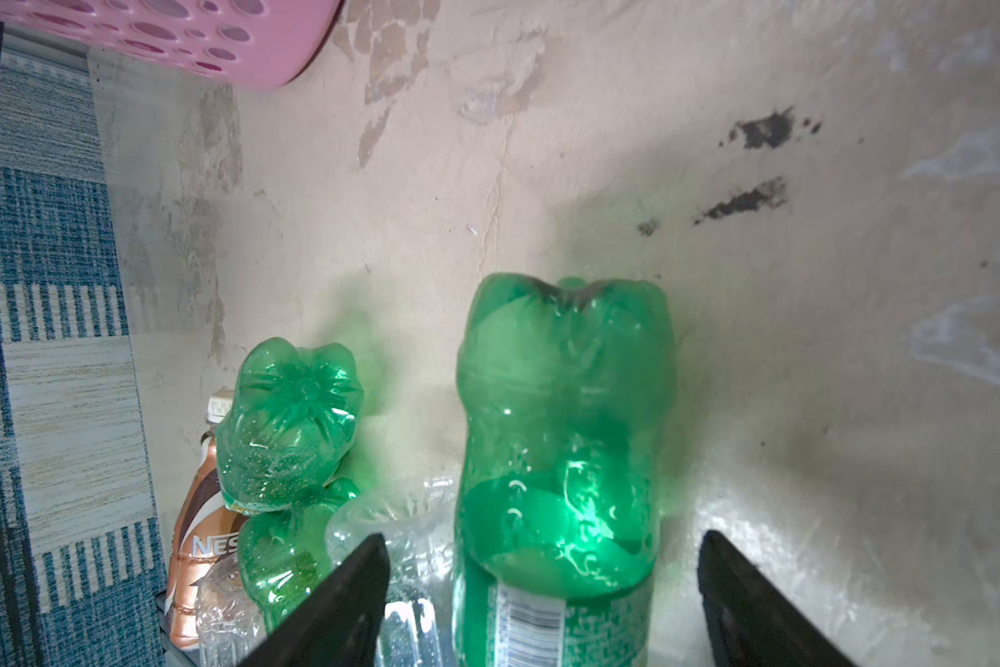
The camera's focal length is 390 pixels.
- If a right-to-left scan line sweeps across the photo, does it pass the gripper before or after the green bottle at column 287, row 427?
1. before
2. after
- 1
- Which border of the image, right or left, is farther from the pink bin at column 249, row 44?
1. left
2. right
- 2
